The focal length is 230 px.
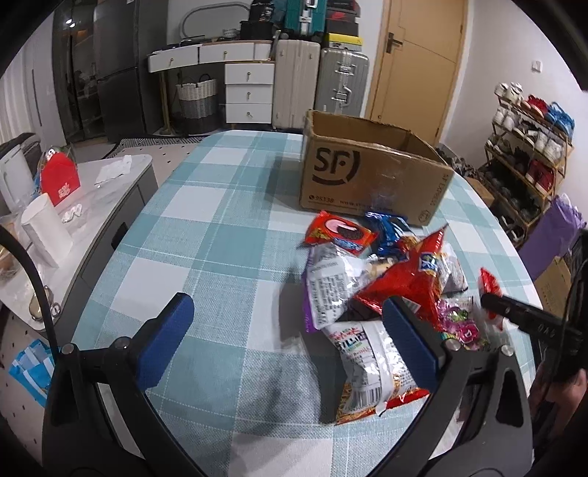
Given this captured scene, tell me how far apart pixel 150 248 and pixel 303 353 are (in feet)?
0.755

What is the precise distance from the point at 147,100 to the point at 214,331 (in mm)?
2265

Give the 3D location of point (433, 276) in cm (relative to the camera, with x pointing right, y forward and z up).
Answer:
(12.3, 16.1, -3.8)

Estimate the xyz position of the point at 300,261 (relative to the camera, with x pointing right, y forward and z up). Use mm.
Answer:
(15, 276, -36)

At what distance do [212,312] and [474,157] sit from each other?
9.451 feet

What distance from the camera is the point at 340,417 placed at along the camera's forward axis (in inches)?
5.14

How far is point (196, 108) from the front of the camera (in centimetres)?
163.5

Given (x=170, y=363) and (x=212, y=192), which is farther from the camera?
(x=212, y=192)

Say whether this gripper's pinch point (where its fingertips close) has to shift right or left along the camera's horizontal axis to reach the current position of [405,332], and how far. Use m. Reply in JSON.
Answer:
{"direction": "right", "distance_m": 0.048}

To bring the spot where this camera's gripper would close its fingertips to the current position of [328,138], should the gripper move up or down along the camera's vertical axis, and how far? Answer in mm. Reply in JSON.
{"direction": "up", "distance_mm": 151}

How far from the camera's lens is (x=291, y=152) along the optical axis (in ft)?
1.622

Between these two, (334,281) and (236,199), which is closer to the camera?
(334,281)

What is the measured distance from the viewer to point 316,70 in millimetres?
1435

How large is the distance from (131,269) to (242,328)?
164 mm

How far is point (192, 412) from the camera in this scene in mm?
137

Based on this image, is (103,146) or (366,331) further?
(103,146)

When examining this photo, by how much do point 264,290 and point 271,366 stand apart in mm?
86

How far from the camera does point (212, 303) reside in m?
0.223

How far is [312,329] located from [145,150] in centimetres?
209.1

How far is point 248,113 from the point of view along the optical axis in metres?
1.752

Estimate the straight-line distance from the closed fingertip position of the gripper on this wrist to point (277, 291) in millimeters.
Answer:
117

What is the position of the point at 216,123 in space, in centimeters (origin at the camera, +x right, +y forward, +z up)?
(-67.6, 187.8, 101.4)

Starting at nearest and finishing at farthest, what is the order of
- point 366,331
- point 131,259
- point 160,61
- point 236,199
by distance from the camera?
point 366,331 < point 131,259 < point 236,199 < point 160,61

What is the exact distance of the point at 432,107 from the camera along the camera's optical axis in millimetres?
2131

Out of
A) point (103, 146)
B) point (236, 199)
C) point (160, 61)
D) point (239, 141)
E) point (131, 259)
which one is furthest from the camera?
point (103, 146)

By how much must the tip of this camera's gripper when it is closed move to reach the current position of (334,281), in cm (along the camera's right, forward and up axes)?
(4.0, 6.3, -0.9)

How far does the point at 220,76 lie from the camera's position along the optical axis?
5.135 ft
